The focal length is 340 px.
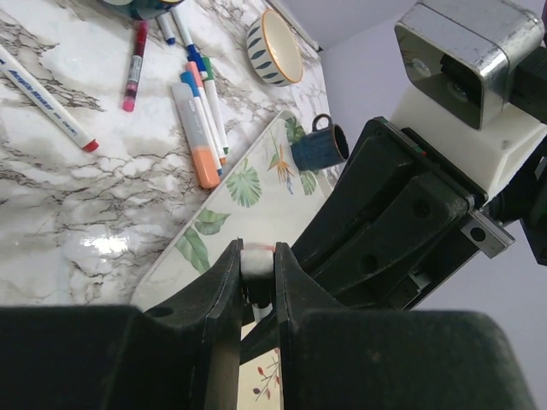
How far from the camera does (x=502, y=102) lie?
0.388 feet

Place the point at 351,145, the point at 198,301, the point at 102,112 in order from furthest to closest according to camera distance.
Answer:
the point at 351,145
the point at 102,112
the point at 198,301

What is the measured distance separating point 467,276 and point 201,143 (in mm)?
574

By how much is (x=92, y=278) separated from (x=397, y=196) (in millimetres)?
231

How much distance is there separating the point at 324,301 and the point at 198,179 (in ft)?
1.018

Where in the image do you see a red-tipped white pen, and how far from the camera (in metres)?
(51, 98), 0.243 metres

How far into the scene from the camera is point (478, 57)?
10.1 cm

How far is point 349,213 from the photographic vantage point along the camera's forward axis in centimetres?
15.3

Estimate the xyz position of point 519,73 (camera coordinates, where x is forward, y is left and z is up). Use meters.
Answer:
(0.104, -0.076, 0.043)

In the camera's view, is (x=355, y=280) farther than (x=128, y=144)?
No

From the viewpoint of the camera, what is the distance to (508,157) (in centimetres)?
12.8

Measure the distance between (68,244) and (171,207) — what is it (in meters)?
0.104

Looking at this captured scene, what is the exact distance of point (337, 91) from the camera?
0.833 meters

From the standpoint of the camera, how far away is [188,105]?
361mm

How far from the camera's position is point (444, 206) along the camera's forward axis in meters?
0.127

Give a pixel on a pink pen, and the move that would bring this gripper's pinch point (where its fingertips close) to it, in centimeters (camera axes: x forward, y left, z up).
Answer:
(132,64), offset (17.0, 13.1, 15.8)

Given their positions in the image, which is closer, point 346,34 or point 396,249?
point 396,249

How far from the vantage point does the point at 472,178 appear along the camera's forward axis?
0.138 metres

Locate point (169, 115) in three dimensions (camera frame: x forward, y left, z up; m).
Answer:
(0.354, 0.113, 0.099)

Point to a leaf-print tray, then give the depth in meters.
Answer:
[248,192], 0.435 meters
